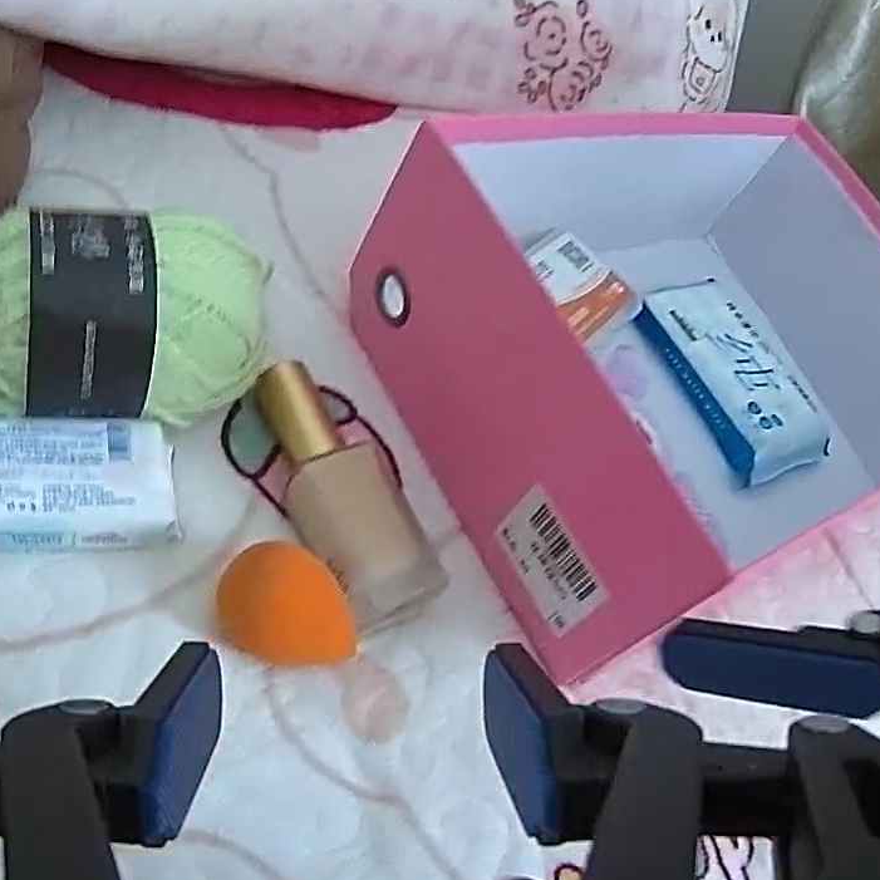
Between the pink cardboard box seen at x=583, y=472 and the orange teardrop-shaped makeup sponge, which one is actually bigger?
pink cardboard box
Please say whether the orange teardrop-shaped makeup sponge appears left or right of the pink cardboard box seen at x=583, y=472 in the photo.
left
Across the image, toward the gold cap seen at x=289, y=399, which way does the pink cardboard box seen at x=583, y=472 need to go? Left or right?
left
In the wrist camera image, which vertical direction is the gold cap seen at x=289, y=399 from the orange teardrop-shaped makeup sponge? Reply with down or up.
up
